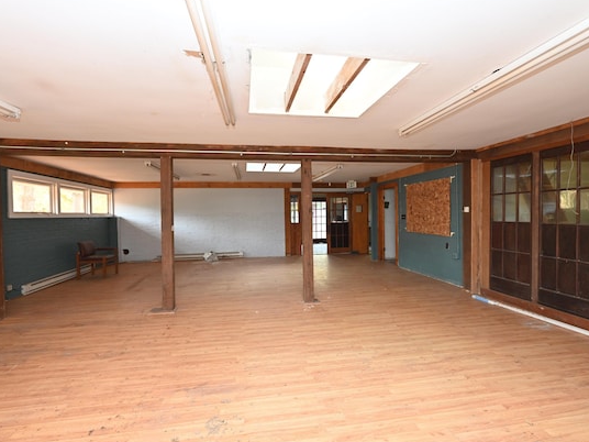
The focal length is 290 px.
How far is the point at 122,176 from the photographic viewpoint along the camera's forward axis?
7.22m

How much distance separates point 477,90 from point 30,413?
13.0 feet

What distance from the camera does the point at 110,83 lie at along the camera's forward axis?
222 cm

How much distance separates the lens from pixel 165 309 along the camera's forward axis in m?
4.18

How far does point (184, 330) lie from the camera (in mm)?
3492

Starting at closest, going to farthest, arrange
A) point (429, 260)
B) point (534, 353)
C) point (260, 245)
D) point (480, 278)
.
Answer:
point (534, 353) < point (480, 278) < point (429, 260) < point (260, 245)

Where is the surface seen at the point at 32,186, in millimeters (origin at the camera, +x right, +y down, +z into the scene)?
(-4914, -650, 5482)

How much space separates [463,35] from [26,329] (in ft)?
16.8

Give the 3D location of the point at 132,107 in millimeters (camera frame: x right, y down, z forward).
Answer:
(-1513, -1061, 2728)

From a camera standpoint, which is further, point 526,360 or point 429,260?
point 429,260

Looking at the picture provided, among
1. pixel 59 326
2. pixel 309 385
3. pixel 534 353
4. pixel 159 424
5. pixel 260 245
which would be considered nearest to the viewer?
pixel 159 424

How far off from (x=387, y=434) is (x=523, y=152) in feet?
13.3

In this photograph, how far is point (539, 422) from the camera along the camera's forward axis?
6.28 feet

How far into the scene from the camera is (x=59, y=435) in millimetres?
1821

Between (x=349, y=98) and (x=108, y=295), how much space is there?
16.1 feet

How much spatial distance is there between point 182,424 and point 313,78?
2.92 m

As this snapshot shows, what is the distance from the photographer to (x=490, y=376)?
8.00ft

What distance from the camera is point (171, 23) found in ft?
5.03

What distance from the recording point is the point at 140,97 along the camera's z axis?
250 centimetres

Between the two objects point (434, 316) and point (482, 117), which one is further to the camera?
point (434, 316)

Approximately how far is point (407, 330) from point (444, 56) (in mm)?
2796

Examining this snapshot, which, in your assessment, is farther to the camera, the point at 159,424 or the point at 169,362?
the point at 169,362

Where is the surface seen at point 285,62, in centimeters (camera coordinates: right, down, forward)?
(-8, -128, 237)
